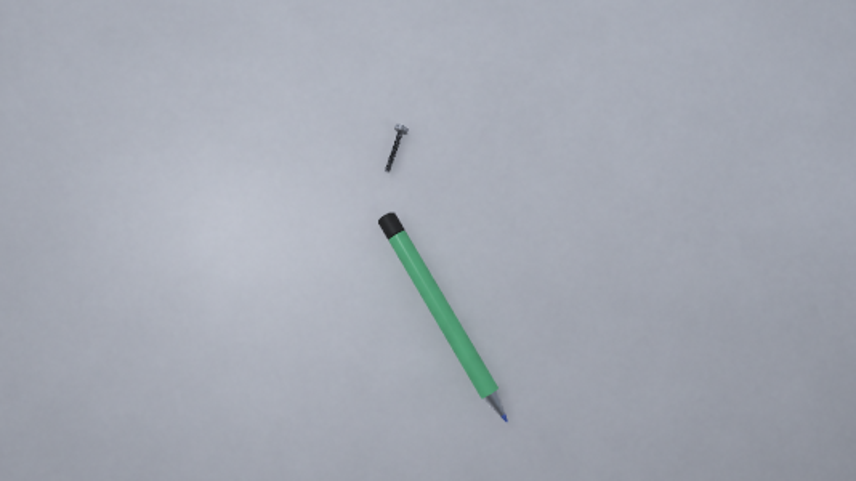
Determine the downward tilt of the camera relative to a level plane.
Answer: 80 deg
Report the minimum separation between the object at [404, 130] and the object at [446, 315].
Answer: 2.1 centimeters
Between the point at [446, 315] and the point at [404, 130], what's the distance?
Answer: 9.6 centimeters
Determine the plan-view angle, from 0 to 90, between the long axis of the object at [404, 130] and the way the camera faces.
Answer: 17 deg
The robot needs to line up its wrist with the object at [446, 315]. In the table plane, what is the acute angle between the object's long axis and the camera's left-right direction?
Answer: 60 deg
